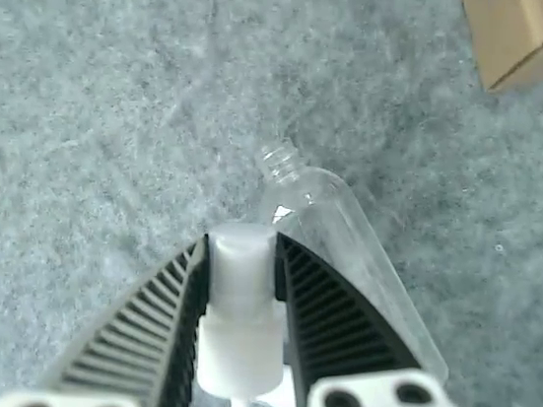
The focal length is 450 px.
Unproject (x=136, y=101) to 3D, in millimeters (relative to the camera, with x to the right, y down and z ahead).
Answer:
(-65, -49, 212)

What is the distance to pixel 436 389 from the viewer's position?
0.08 meters

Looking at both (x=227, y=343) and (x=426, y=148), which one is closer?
(x=227, y=343)

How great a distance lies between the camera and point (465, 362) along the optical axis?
0.20 m

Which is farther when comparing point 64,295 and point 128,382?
point 64,295

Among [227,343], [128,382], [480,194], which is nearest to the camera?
[128,382]

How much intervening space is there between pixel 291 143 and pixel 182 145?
0.168 ft

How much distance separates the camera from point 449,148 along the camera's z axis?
202mm

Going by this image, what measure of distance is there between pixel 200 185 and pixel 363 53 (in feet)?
0.32

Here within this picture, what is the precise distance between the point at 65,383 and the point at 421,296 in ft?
0.52

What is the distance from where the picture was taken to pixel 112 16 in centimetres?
21.5

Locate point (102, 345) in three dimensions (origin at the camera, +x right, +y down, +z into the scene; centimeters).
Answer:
(-3.4, 2.8, 8.9)

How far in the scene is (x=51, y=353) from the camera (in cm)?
21.0

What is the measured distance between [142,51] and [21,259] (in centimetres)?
11.5

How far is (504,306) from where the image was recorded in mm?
195

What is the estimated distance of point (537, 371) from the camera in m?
0.20

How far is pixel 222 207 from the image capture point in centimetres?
21.0
